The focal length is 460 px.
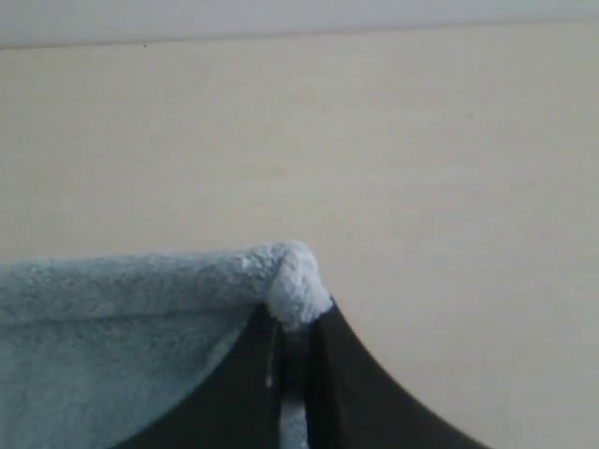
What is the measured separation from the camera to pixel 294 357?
96 millimetres

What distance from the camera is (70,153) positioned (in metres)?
0.278

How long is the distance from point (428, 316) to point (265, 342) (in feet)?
0.560

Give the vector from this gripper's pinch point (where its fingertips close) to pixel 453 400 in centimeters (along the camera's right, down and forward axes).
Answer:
(7.4, 6.1, 10.1)

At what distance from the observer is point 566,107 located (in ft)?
1.046

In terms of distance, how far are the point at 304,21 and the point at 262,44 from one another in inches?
1.33

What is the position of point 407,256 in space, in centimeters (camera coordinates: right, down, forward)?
(6.1, 2.9, 25.6)

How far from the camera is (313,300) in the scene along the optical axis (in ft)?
0.353

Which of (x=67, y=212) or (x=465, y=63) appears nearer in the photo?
(x=67, y=212)

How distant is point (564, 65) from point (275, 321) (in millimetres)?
335

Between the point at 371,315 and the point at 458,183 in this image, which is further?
the point at 458,183

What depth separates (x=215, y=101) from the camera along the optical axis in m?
0.305

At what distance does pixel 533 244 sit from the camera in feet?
0.870

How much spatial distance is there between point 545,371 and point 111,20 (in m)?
0.329

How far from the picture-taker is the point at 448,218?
27.0 centimetres

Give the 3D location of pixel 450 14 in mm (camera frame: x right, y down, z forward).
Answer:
(111, -139, 338)

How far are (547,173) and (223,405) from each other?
11.06 inches

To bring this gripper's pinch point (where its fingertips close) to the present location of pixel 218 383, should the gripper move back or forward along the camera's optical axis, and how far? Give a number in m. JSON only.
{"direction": "back", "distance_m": 0.044}

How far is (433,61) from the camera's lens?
0.334m

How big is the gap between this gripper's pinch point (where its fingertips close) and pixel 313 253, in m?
0.132

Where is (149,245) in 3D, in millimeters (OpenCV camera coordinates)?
(-81, 22, 250)

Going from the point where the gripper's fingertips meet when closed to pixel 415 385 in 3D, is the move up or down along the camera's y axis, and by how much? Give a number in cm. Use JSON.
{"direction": "down", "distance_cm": 5.5}

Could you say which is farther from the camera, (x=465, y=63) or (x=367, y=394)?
(x=465, y=63)

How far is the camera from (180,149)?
0.284 meters

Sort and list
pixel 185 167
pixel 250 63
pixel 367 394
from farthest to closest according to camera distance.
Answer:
pixel 250 63 → pixel 185 167 → pixel 367 394

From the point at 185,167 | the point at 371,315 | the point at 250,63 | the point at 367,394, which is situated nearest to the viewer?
the point at 367,394

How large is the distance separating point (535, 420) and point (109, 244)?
0.229m
